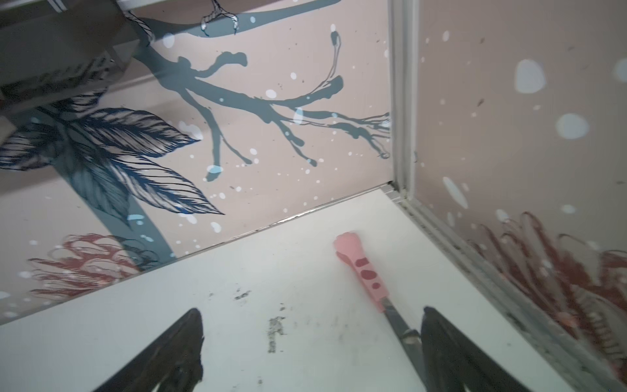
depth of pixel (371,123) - 18.8 in.
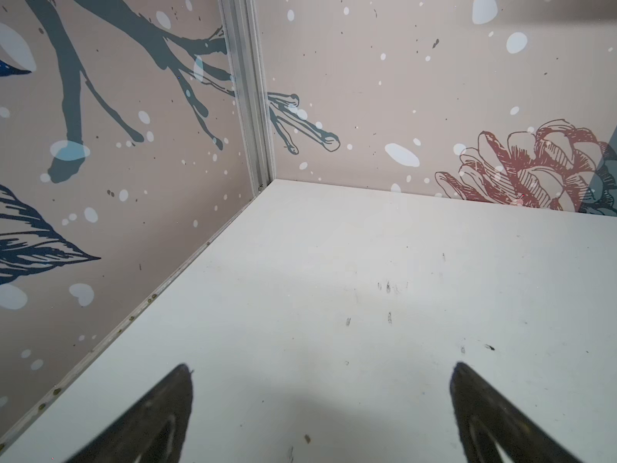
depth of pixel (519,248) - 12.4 in.
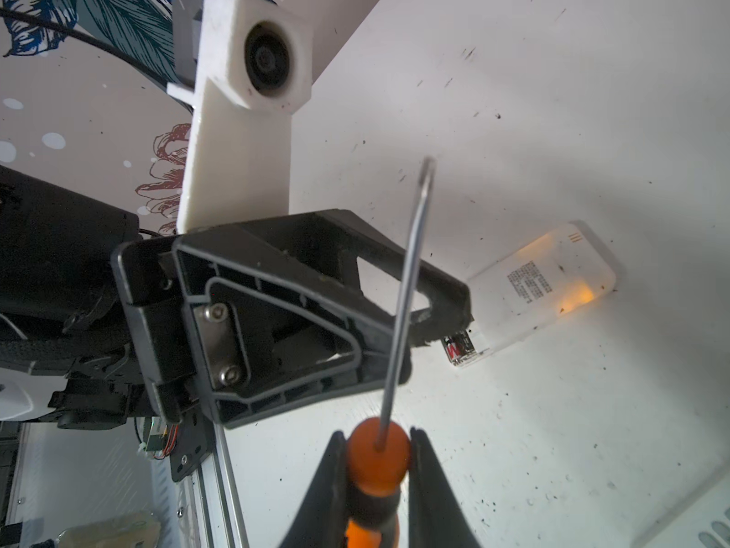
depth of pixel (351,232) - 5.1 in.
